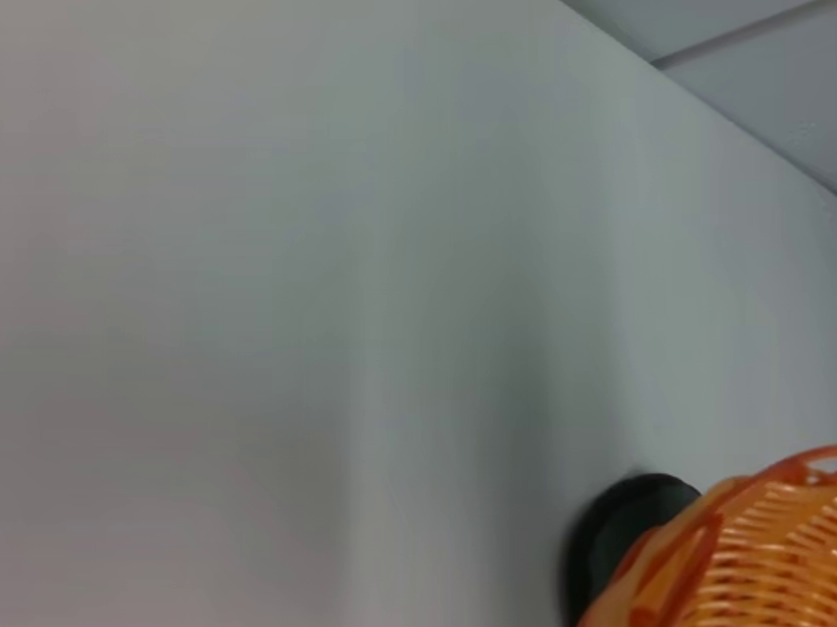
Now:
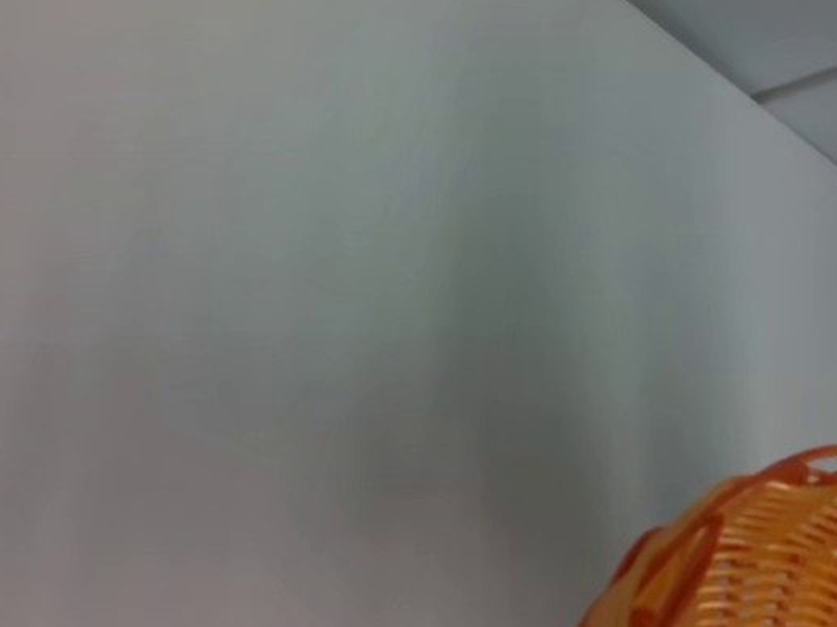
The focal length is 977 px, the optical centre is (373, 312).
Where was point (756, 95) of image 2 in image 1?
[659, 61]
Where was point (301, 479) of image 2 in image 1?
[167, 479]
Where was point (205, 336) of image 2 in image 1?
[55, 337]
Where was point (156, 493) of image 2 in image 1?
[2, 505]
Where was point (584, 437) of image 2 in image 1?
[476, 417]
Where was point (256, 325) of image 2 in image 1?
[113, 323]
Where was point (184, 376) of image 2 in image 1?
[32, 381]
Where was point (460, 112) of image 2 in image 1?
[335, 91]
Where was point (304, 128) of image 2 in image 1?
[162, 114]
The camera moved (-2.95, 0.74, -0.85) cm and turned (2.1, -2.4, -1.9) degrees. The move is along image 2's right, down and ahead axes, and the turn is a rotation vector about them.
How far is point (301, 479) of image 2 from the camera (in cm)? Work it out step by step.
Match in image 1: (167, 479)
Lens distortion: small
Without the rotation = (167, 479) rotated by (-2.1, 2.4, 1.9) degrees = (202, 508)
Parallax in x = 202 - 301 = -99 px
Pixels from centre = 202 - 373 = -171 px
Depth = (focal length * move right - pixels from centre * move ahead) / parallax = (977 * (-2.95) - (-171) * (-0.85)) / (-99) = (-2882.15 - 145.35) / (-99) = -3027.5 / (-99) = 30.6 cm
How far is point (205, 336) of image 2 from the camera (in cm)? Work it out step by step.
Match in image 1: (55, 337)
Lens distortion: small
Without the rotation = (55, 337) rotated by (-2.1, 2.4, 1.9) degrees = (98, 363)
Parallax in x = 98 - 205 = -107 px
Pixels from centre = 98 - 373 = -275 px
Depth = (focal length * move right - pixels from centre * move ahead) / parallax = (977 * (-2.95) - (-275) * (-0.85)) / (-107) = (-2882.15 - 233.75) / (-107) = -3115.9 / (-107) = 29.1 cm
